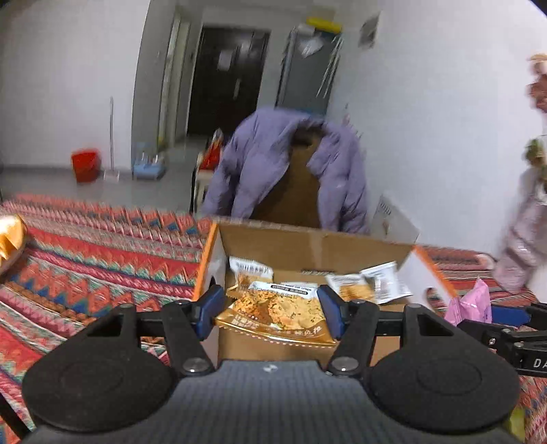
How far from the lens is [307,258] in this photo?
373mm

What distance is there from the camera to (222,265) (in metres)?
0.329

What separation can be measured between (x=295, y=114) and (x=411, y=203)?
0.687 m

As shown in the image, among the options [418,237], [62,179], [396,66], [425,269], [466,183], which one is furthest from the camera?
[62,179]

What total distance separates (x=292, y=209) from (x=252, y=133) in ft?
1.202

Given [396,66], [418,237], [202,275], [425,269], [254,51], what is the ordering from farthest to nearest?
1. [254,51]
2. [396,66]
3. [418,237]
4. [425,269]
5. [202,275]

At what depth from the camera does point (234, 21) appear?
125.66 inches

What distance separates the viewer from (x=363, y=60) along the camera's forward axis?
65.72 inches

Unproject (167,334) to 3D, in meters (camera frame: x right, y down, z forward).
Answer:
(-0.035, 0.036, 0.075)

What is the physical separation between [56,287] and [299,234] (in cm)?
35.2

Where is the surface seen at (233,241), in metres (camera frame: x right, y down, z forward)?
(-0.053, 0.020, 0.350)

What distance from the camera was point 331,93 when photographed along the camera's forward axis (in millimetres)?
2434

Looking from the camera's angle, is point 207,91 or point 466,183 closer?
point 466,183

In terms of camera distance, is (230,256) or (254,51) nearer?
(230,256)

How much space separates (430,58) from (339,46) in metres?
1.699

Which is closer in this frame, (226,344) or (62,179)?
(226,344)

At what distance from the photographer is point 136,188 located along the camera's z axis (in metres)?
2.172

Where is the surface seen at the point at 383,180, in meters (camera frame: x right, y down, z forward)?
(0.655, -0.276, 1.383)

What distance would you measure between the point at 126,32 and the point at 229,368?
9.077 ft

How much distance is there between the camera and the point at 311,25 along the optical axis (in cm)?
213.8

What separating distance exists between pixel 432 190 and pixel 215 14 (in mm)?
4340

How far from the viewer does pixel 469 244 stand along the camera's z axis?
71.8 centimetres

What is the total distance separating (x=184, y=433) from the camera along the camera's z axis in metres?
0.035
